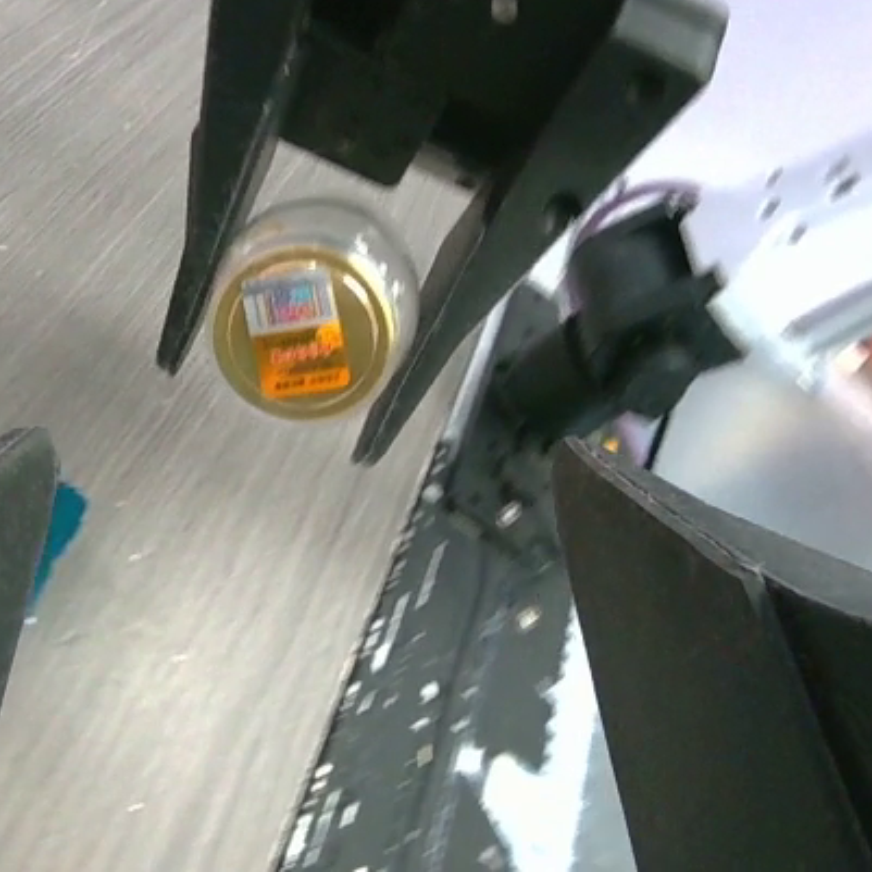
[request] The lid at x=305, y=329: still ahead of the fingertips after they advance 5 cm in the direction they face?
[reply] no
